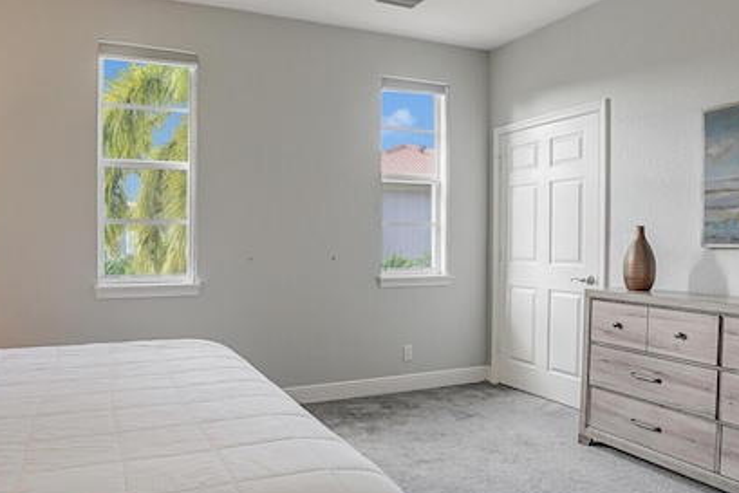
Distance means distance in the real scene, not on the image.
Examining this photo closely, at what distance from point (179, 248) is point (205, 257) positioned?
7.6 inches

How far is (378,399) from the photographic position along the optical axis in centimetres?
421

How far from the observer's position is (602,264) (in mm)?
3979

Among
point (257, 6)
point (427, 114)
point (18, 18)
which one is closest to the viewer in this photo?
point (18, 18)

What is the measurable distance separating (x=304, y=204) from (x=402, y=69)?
54.0 inches

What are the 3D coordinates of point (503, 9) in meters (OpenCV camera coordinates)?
(0.90, -1.63, 4.06)

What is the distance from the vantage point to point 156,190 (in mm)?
3660

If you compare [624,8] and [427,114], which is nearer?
[624,8]

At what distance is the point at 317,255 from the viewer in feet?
13.6

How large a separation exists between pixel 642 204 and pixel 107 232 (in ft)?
11.2

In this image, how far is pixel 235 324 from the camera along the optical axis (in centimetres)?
383

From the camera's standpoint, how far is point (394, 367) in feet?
14.7

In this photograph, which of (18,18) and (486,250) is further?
(486,250)

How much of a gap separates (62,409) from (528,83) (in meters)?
4.06

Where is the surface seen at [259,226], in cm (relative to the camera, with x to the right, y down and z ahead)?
(-79, -14, 391)

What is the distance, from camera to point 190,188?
372 centimetres

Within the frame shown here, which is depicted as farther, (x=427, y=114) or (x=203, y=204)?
(x=427, y=114)

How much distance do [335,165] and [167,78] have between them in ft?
4.39

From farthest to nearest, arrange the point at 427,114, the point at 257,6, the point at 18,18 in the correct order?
the point at 427,114
the point at 257,6
the point at 18,18

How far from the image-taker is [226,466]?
122cm

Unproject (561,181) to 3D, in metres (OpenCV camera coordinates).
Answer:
(1.36, -0.47, 4.30)

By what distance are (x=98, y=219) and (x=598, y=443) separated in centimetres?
334

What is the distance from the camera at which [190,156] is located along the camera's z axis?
12.2ft
